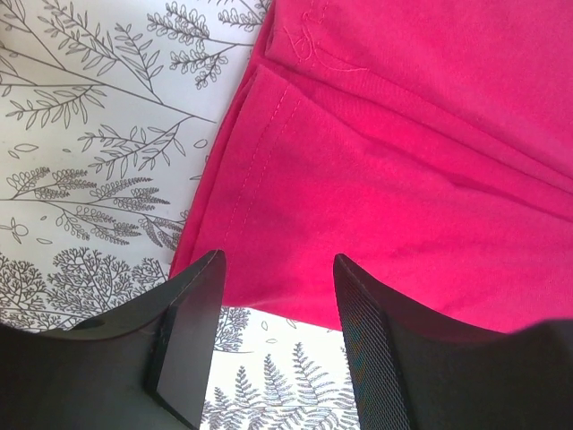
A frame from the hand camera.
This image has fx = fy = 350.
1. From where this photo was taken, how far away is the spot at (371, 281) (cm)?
Looks like 10.7 centimetres.
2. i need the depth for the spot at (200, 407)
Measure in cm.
11.2 centimetres or so.
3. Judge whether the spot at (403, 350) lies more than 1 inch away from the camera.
Yes
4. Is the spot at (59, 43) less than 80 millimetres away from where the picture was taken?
No
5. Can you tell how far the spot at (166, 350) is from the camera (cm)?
7.7 centimetres.
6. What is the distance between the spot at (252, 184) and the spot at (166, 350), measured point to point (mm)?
About 96 millimetres apart.
